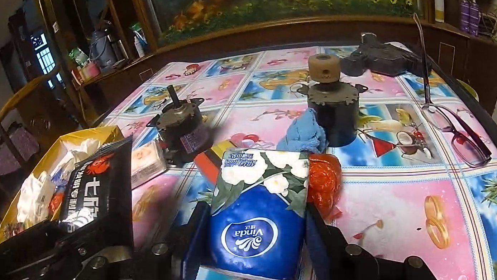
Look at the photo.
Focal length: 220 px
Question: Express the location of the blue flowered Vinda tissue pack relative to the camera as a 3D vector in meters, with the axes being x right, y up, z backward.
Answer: (0.002, -0.026, -0.111)

